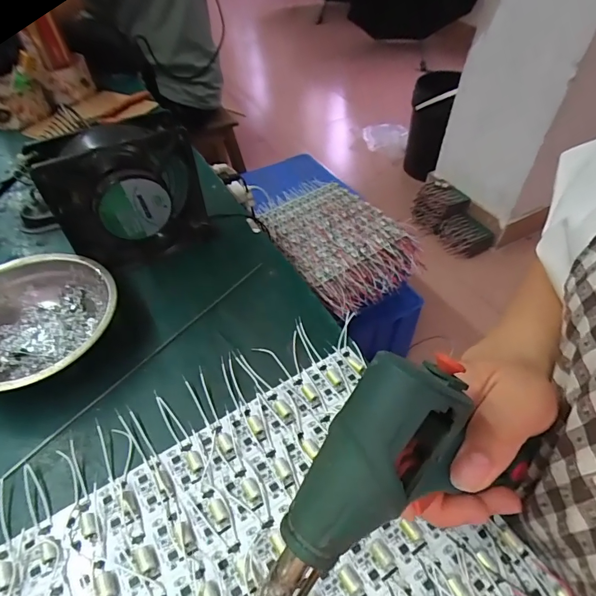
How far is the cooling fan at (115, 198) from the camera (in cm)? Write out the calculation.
Edge pixels: (38, 192), (191, 145)
Physical size ≈ 14.1 cm
Size in pixels = sqrt((191 - 38)^2 + (192 - 145)^2) = 160 px
Focal length ≈ 400 px
Depth = focal length * physical size / size in pixels = 400 * 14.1 / 160 = 35.2 cm
